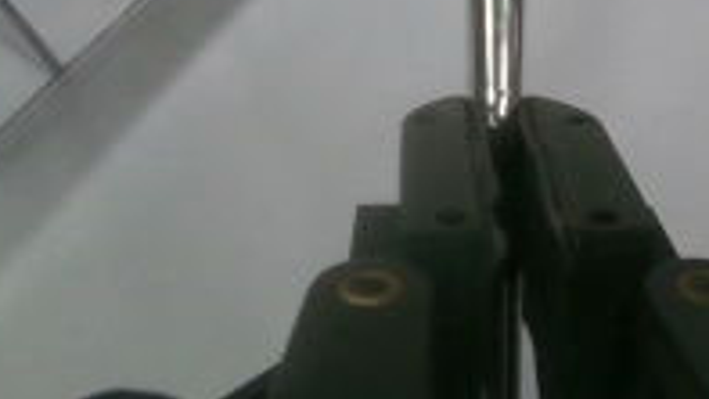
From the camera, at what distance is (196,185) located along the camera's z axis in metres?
0.169

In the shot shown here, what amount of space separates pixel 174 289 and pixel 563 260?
104mm

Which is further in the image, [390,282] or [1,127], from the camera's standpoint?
[1,127]

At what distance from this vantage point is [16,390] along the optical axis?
0.158 meters

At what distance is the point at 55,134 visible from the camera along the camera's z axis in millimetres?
173

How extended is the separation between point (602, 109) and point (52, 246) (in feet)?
0.398

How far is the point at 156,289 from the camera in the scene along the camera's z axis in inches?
6.43

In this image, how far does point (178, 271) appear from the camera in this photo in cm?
16.4

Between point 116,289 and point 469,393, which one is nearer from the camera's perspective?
point 469,393

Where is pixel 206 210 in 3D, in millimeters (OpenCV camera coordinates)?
(-30, 2, 168)

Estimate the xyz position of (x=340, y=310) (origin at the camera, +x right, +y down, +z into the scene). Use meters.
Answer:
(-0.001, 0.009, 0.069)

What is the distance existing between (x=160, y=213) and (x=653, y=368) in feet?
0.390

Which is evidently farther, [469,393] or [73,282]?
[73,282]

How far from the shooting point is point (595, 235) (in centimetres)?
7.5

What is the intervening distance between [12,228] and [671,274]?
137mm

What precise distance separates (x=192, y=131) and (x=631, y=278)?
0.383 ft

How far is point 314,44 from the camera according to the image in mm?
178

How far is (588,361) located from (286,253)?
9.3 cm

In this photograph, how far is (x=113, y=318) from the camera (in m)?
0.162

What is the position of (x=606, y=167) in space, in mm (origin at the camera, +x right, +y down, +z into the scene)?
(28, -4, 85)

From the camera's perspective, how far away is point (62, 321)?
162mm
